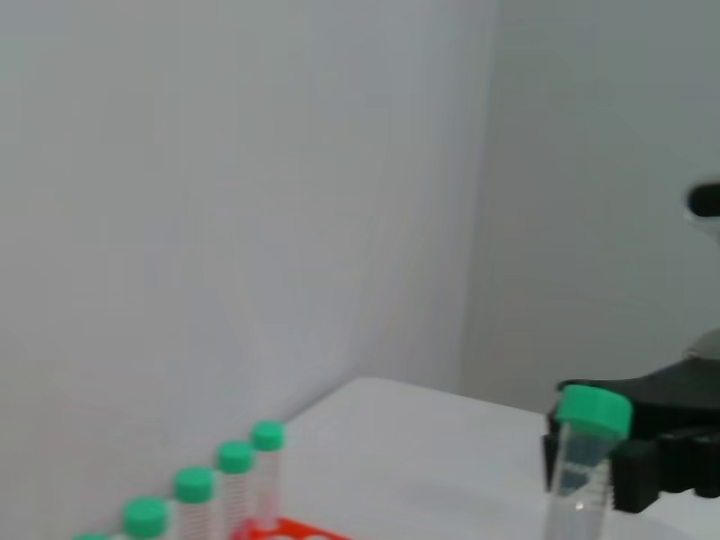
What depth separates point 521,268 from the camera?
97.0 cm

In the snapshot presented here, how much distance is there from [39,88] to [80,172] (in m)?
0.056

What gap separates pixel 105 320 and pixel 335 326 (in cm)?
30.6

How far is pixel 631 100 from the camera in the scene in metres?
0.867

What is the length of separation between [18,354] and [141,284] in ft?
0.336

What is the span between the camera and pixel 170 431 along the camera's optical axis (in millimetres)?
533

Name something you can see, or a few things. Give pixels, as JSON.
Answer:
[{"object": "tube", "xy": [585, 478]}]

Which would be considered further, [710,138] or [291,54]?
[710,138]

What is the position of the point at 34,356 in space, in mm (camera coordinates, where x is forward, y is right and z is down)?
(410, -188, 49)

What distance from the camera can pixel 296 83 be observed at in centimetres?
59.9

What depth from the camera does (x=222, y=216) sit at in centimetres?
54.4

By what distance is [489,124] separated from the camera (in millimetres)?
962

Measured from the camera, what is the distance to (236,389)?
59.6 centimetres

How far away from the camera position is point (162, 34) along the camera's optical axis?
18.26 inches

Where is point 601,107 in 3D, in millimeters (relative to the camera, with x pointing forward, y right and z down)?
(886, 319, -213)

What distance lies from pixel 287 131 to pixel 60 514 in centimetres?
34.5

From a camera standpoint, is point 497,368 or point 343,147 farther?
point 497,368

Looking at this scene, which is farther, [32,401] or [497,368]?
[497,368]
